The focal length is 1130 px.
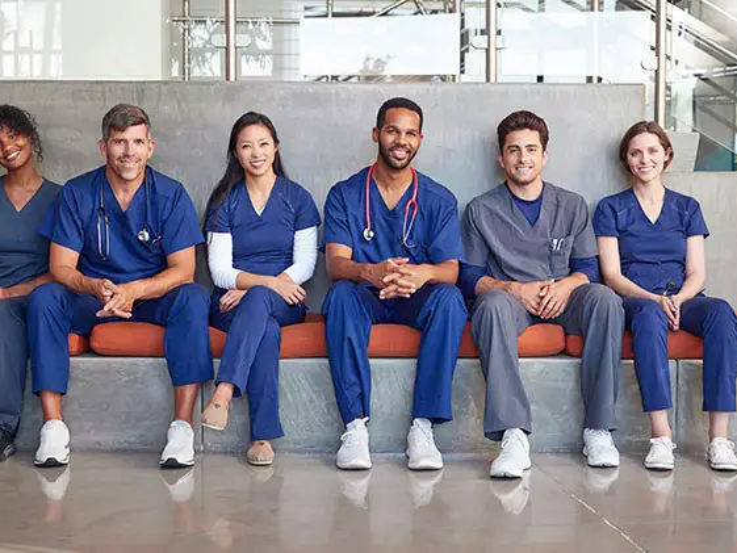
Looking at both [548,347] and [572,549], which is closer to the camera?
[572,549]

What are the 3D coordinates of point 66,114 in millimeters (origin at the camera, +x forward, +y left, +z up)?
(4395, 1176, 629)

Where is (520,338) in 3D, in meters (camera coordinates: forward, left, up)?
(3.65, -0.49, -0.20)

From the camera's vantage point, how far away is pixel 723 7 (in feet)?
17.8

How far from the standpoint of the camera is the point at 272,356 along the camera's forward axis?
11.5ft

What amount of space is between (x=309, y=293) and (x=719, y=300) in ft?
5.02

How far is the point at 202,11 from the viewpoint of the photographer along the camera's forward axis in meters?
4.67

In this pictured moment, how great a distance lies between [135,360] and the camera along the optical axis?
364 centimetres

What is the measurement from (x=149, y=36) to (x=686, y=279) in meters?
2.35

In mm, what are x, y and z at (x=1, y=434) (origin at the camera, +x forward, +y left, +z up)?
(3508, 1140, -490)

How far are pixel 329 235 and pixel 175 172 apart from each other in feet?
2.74

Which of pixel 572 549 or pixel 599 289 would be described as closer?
pixel 572 549

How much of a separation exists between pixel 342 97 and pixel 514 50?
77 cm

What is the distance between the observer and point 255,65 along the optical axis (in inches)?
182

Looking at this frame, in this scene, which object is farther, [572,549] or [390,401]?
[390,401]

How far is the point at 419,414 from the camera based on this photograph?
3.50 m

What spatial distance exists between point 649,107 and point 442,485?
227cm

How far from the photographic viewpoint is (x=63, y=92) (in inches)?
173

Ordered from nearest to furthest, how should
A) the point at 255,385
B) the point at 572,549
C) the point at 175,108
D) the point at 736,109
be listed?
the point at 572,549 < the point at 255,385 < the point at 175,108 < the point at 736,109

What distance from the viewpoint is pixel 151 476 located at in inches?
128

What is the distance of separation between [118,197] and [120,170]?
99 millimetres

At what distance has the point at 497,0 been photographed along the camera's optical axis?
15.1 ft

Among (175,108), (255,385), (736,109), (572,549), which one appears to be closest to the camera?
(572,549)
